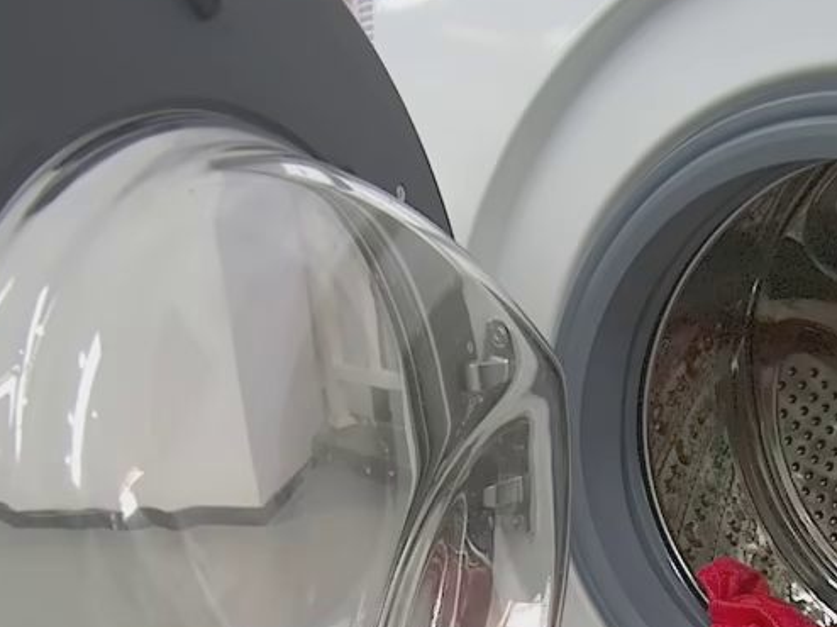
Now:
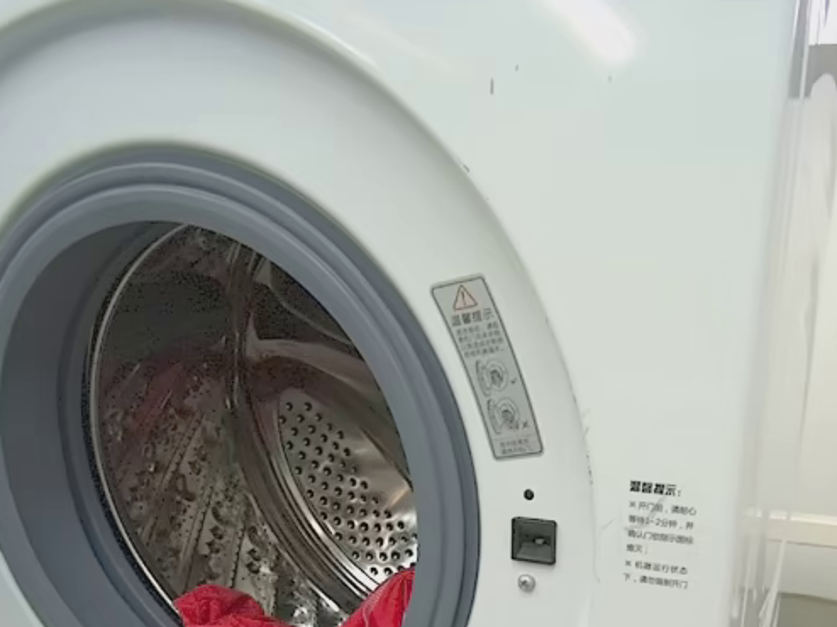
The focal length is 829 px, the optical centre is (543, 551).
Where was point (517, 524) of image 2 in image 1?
out of view
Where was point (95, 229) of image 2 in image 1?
[744, 169]
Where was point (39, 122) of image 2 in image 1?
[705, 53]
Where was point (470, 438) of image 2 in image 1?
out of view
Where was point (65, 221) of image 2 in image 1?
[712, 160]
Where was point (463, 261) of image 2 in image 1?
out of view
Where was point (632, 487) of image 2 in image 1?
out of view
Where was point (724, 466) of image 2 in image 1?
out of view
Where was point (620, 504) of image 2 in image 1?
out of view
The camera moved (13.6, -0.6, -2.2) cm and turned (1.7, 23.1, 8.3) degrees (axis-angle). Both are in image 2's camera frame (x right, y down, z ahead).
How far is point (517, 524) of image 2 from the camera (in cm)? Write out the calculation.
Same point in image 1: out of view, so can't triangulate
Depth ≈ 39.4 cm
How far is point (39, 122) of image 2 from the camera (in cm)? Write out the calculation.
Same point in image 1: (705, 53)
Lens distortion: too large to triangulate
Depth ≈ 40.4 cm
